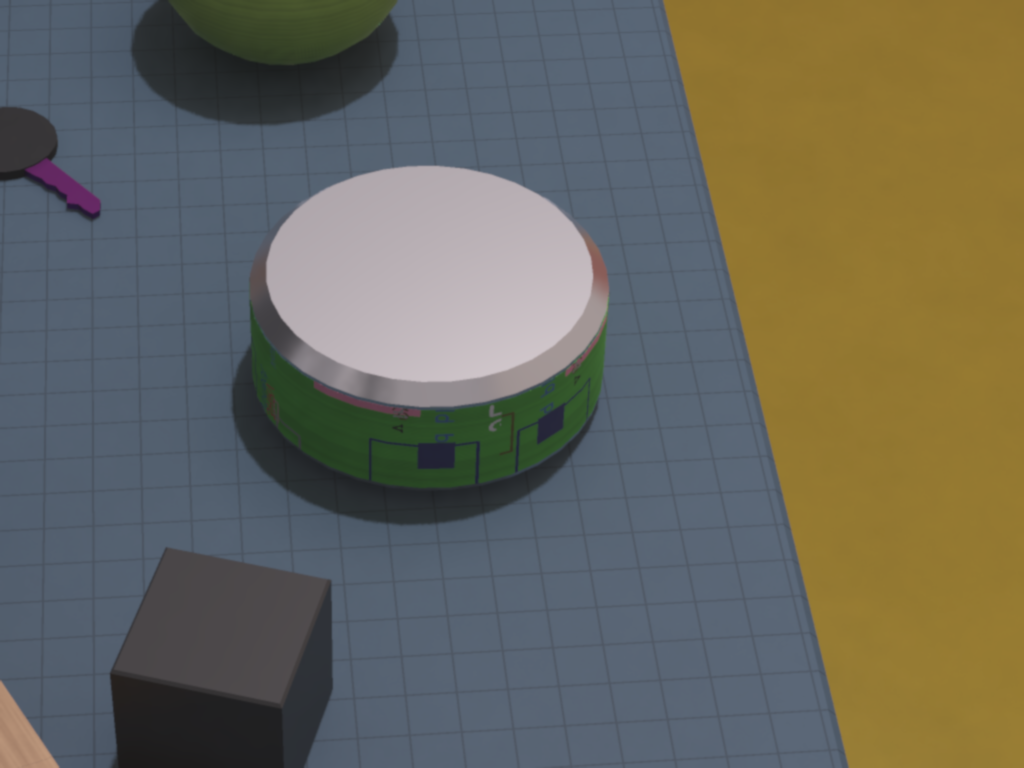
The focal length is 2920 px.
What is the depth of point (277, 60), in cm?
78.0
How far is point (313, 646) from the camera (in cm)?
60.7
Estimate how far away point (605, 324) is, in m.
0.686
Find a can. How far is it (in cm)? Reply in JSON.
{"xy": [428, 327], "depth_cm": 67.2}
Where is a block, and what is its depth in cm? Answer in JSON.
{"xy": [223, 666], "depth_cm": 59.3}
